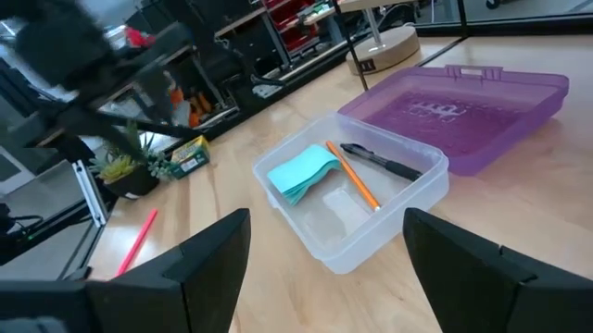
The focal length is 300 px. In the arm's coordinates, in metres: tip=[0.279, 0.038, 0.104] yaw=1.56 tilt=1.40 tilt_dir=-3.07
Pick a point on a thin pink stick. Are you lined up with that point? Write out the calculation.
Thin pink stick: pixel (141, 237)
Going straight down, the gripper lands: below the picture
Gap right in the picture ≈ -0.331 m
Gap up in the picture ≈ 0.240 m
Picture right, in the arm's axes = (cos(yaw), sin(yaw)) = (cos(1.56), sin(1.56)) = (0.011, 1.000)
Picture up, in the arm's axes = (-sin(yaw), cos(yaw)) = (-1.000, 0.011)
Move = gap right · picture right + gap up · picture up = -0.331 · (0.011, 1.000) + 0.240 · (-1.000, 0.011) = (-0.244, -0.328) m
New position = tip + move = (0.279, 0.038) + (-0.244, -0.328) = (0.035, -0.290) m
Distance to move = √((-0.244)² + (-0.328)²) = 0.409 m
Lined up (within 0.02 m)? 0.409 ≥ 0.02, so no
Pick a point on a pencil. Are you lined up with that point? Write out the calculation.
Pencil: pixel (353, 176)
Going straight down, the gripper lands: below the picture
Gap right in the picture ≈ -0.003 m
Gap up in the picture ≈ 0.179 m
Picture right, in the arm's axes = (cos(yaw), sin(yaw)) = (cos(1.56), sin(1.56)) = (0.011, 1.000)
Picture up, in the arm's axes = (-sin(yaw), cos(yaw)) = (-1.000, 0.011)
Move = gap right · picture right + gap up · picture up = -0.003 · (0.011, 1.000) + 0.179 · (-1.000, 0.011) = (-0.179, -0.001) m
New position = tip + move = (0.279, 0.038) + (-0.179, -0.001) = (0.100, 0.037) m
Distance to move = √((-0.179)² + (-0.001)²) = 0.179 m
Lined up (within 0.02 m)? 0.179 ≥ 0.02, so no
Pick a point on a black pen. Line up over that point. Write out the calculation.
Black pen: pixel (404, 171)
Going straight down, the gripper lands: below the picture
Gap right in the picture ≈ 0.044 m
Gap up in the picture ≈ 0.154 m
Picture right, in the arm's axes = (cos(yaw), sin(yaw)) = (cos(1.56), sin(1.56)) = (0.011, 1.000)
Picture up, in the arm's axes = (-sin(yaw), cos(yaw)) = (-1.000, 0.011)
Move = gap right · picture right + gap up · picture up = 0.044 · (0.011, 1.000) + 0.154 · (-1.000, 0.011) = (-0.154, 0.046) m
New position = tip + move = (0.279, 0.038) + (-0.154, 0.046) = (0.125, 0.084) m
Distance to move = √((-0.154)² + 0.046²) = 0.161 m
Lined up already (within 0.02 m)? 0.161 ≥ 0.02, so no
